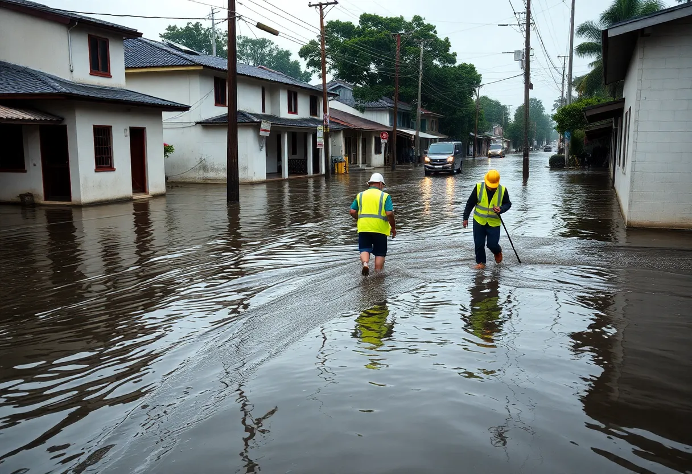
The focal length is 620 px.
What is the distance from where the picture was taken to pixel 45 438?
164 inches

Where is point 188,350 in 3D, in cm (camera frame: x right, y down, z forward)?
(-151, 108, 590)

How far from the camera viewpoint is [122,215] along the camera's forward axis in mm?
17172

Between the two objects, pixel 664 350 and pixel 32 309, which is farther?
pixel 32 309

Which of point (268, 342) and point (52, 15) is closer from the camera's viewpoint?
point (268, 342)

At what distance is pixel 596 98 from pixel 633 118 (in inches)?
1155

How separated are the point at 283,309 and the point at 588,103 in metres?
35.9

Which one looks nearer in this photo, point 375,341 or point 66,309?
point 375,341

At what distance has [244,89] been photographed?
1282 inches

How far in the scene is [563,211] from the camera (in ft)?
58.3

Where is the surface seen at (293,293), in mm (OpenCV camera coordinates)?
(-691, 751, 8172)

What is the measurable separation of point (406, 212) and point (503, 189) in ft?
27.5

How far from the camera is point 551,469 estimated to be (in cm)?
370

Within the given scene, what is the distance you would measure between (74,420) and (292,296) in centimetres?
384

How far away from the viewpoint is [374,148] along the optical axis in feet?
170

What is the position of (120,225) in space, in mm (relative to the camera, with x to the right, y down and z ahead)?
(-5476, -283, 14945)

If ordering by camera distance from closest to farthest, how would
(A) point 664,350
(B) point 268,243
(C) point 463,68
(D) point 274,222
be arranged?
(A) point 664,350
(B) point 268,243
(D) point 274,222
(C) point 463,68

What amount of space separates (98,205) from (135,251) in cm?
948

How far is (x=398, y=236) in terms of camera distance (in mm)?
13164

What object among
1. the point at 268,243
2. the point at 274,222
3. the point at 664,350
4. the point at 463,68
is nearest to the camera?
the point at 664,350

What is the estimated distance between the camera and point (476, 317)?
6.98 metres

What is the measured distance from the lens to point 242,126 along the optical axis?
101 ft

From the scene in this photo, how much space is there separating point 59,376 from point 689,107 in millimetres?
12875
